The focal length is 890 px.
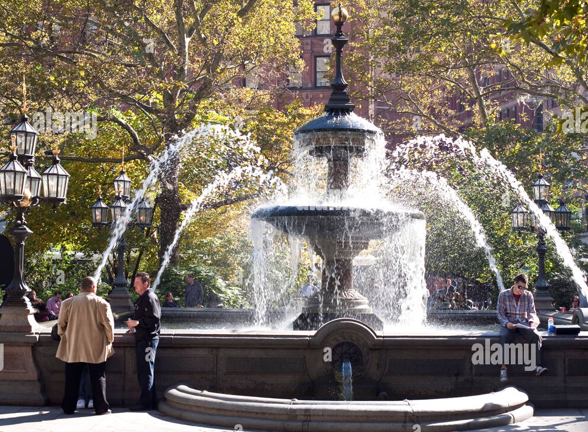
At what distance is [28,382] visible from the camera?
1133 centimetres

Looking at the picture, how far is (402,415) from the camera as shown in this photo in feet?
30.2

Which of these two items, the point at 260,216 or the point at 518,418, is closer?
the point at 518,418

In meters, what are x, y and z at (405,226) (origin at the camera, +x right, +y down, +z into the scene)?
(1.61, 0.15, 12.84)

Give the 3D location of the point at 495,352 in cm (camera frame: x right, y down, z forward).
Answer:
(248, 168, 1087)

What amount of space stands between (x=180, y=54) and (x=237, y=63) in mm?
2891

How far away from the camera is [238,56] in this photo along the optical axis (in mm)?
31950

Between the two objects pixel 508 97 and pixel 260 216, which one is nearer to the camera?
pixel 260 216

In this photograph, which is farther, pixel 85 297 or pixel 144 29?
pixel 144 29

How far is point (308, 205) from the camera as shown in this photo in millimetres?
12591

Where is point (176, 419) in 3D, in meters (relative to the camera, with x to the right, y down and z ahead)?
(-1.33, 2.31, 10.15)

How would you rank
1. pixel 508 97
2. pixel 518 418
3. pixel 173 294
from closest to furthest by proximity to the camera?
pixel 518 418
pixel 173 294
pixel 508 97

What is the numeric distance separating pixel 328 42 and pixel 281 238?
52.4 metres

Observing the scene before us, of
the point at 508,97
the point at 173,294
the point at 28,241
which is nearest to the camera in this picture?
the point at 173,294

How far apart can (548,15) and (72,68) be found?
20.5 metres

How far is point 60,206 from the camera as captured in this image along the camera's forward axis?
32.6 m

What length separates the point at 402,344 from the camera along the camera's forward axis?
10.7 metres

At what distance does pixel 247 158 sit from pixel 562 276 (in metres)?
11.3

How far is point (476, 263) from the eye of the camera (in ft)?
95.3

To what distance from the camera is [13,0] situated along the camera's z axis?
27.7 m

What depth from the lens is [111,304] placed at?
1964 centimetres

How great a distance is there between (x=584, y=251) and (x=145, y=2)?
1704 cm

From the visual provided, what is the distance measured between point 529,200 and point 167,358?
913cm
